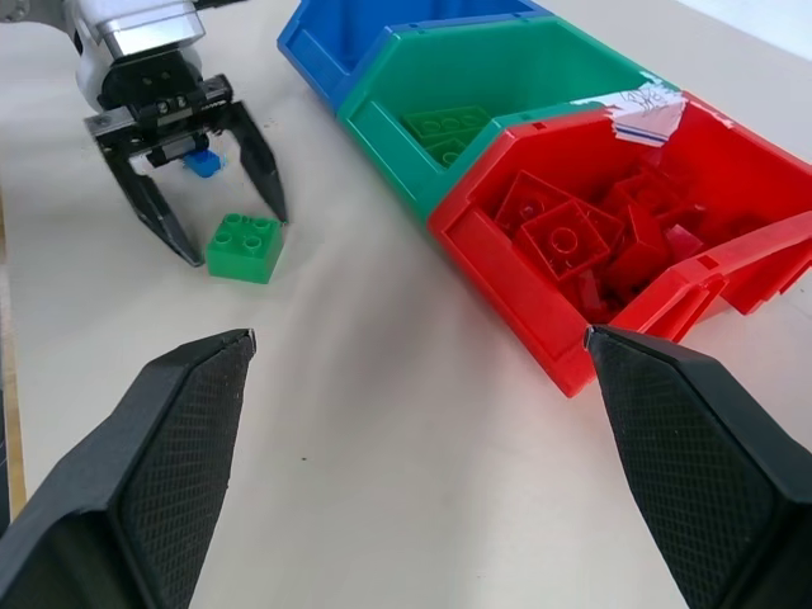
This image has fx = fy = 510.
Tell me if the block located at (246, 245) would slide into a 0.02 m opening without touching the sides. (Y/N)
N.
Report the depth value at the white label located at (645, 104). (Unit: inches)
About 11.3 in.
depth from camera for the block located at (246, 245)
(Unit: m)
About 0.257 m.
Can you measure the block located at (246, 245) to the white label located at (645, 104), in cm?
About 23.4 cm.
